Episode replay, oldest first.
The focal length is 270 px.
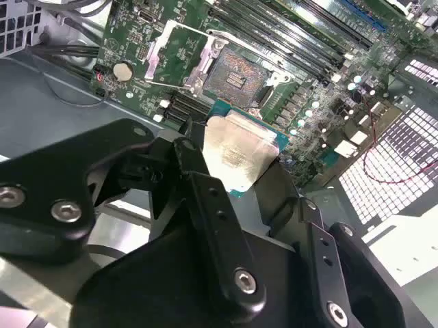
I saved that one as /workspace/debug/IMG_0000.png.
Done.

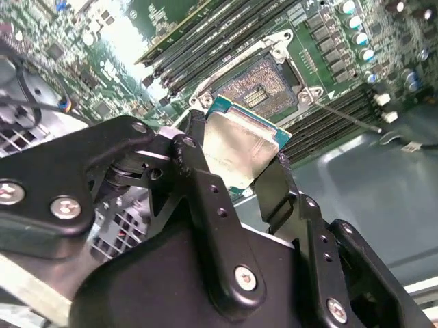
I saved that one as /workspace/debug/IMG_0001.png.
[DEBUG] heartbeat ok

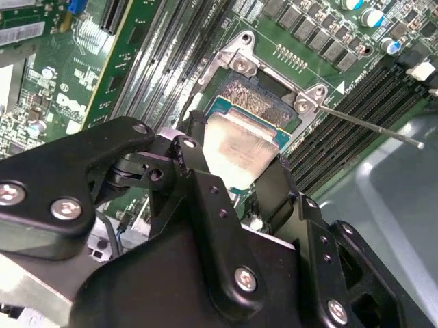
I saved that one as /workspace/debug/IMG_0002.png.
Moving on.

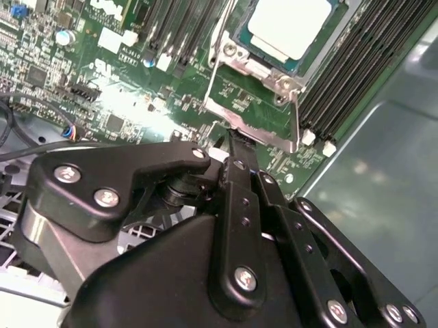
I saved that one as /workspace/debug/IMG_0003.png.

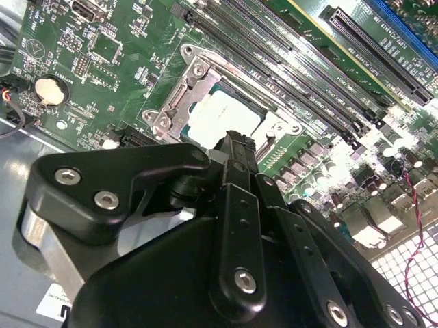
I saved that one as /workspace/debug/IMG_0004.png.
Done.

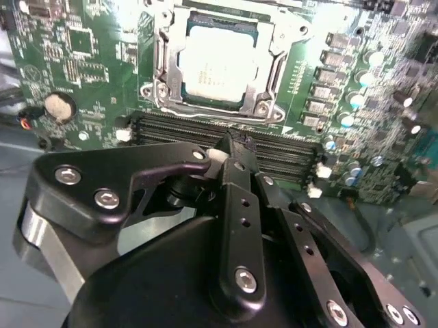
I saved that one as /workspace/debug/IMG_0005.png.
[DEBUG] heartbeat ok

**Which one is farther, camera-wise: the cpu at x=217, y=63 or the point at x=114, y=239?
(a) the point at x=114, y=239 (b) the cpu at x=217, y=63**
(b)

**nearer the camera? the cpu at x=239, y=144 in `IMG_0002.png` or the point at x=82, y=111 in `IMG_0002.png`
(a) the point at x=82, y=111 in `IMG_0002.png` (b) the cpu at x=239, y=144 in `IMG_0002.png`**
(b)

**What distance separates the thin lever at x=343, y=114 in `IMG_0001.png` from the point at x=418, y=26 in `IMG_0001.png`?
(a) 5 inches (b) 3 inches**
(b)

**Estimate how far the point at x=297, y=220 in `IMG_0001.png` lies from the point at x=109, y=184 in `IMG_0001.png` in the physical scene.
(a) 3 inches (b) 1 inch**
(a)

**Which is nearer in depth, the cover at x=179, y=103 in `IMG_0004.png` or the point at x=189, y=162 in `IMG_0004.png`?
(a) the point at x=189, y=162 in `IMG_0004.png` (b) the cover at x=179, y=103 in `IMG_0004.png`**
(a)

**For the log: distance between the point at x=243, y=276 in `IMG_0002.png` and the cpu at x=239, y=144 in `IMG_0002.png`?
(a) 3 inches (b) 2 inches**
(a)

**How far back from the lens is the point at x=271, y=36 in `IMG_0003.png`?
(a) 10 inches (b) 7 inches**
(b)

